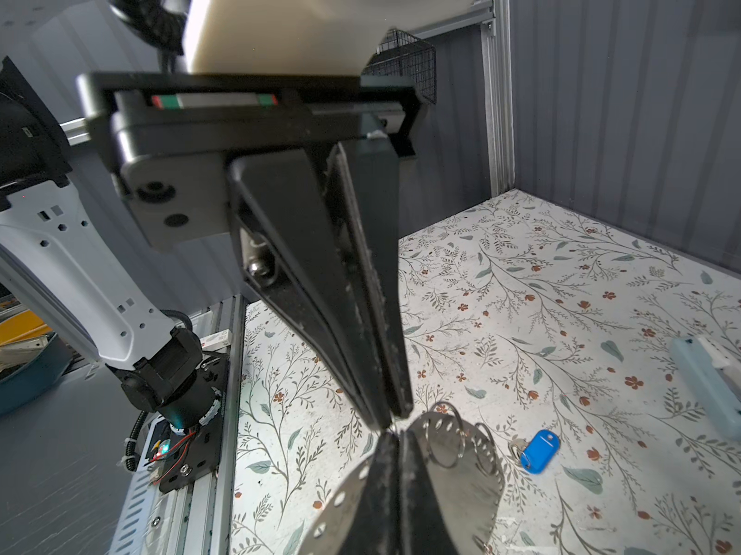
What planar move lines the claw up with the blue tag located at (x=536, y=455), no forward motion in centimetres?
14.3 cm to the right, then 21.3 cm down.
Forward distance along the tool axis, fingertips to the blue tag located at (x=536, y=455) in centimetres?
14.0 cm.
